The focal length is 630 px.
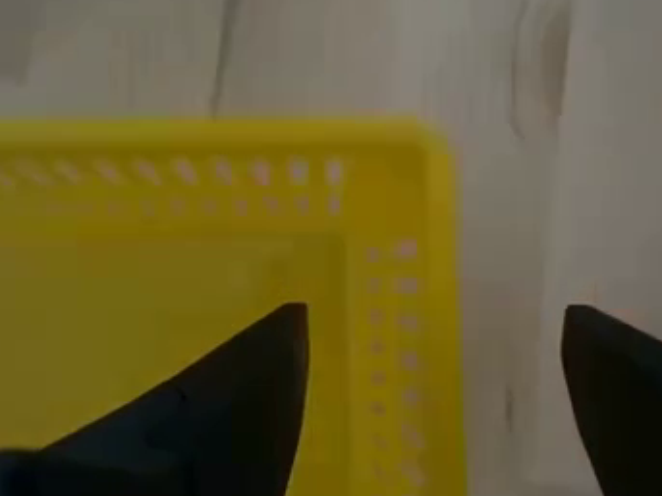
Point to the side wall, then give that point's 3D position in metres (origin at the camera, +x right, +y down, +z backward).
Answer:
(406, 263), at (0.019, 0.004, -0.159)

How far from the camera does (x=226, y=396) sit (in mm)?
72

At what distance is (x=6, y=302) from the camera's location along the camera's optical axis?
16.1 centimetres

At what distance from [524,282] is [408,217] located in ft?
0.116

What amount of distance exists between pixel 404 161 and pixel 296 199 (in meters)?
0.029

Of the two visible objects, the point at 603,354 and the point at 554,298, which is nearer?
the point at 603,354

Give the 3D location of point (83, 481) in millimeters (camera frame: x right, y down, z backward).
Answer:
(-16, 15, -42)

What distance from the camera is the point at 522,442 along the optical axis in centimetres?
15.9

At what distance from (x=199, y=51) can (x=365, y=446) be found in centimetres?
11.0

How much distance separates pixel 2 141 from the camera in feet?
0.510

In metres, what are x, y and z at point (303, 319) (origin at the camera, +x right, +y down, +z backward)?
(-0.004, 0.011, -0.102)

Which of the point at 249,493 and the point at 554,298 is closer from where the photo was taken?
the point at 249,493

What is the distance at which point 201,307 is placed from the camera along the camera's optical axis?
0.160 m

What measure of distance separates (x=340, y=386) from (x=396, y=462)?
0.93 inches

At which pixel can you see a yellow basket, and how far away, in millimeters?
(58, 280), 160 millimeters

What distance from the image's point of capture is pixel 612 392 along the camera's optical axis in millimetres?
85

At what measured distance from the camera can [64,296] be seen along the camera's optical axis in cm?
16.0

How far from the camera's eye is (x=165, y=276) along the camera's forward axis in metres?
0.160
